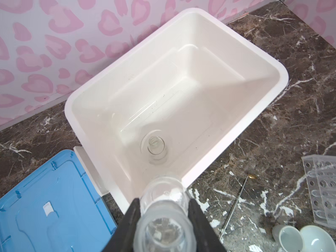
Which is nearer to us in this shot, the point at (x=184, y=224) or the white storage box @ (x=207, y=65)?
point at (x=184, y=224)
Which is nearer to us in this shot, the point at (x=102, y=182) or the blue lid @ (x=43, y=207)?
point at (x=102, y=182)
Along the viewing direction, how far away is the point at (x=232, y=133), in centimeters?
21.0
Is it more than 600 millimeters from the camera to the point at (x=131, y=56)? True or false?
False.
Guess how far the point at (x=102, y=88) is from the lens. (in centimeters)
27.4
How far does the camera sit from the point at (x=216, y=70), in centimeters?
34.4
